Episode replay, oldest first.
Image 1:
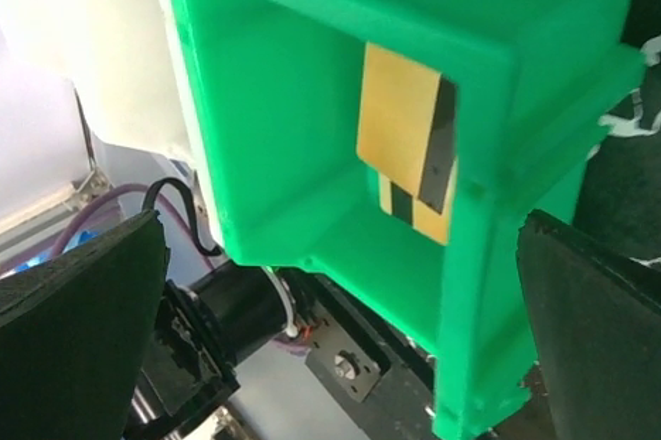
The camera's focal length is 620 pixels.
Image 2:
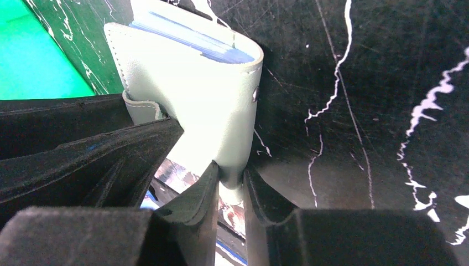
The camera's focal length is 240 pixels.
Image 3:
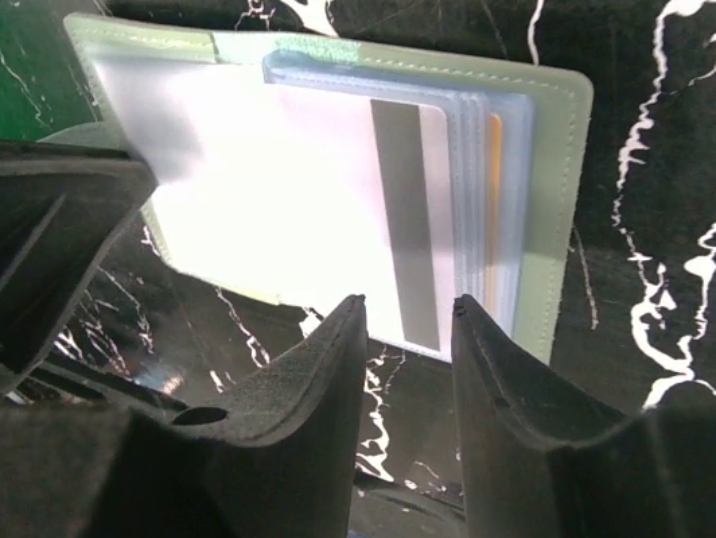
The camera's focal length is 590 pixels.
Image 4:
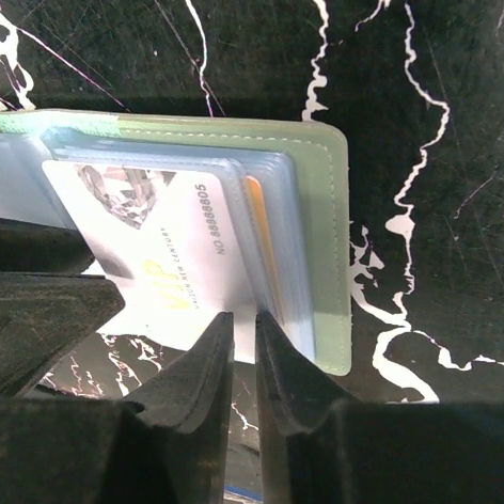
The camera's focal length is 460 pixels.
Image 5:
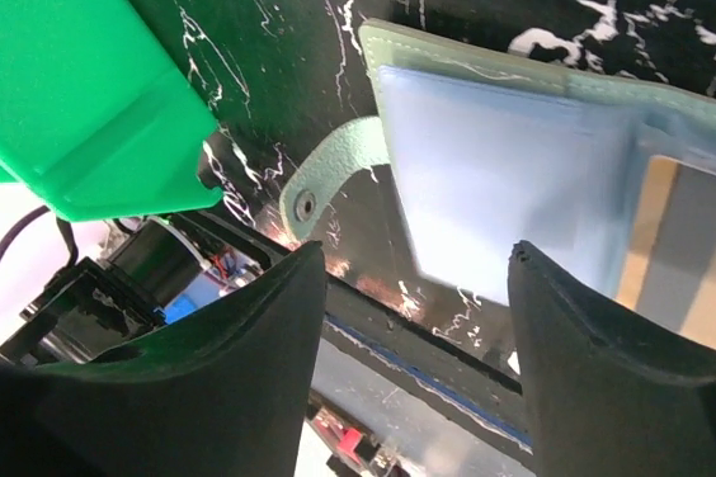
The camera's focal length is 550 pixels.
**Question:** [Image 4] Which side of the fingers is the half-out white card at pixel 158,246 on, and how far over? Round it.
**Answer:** 2 centimeters left.

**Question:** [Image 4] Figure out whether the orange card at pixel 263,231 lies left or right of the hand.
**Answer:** Right.

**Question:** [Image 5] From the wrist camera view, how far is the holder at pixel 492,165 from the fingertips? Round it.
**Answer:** 3 centimeters.

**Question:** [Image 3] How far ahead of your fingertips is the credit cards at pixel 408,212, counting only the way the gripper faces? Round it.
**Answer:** 3 centimeters.

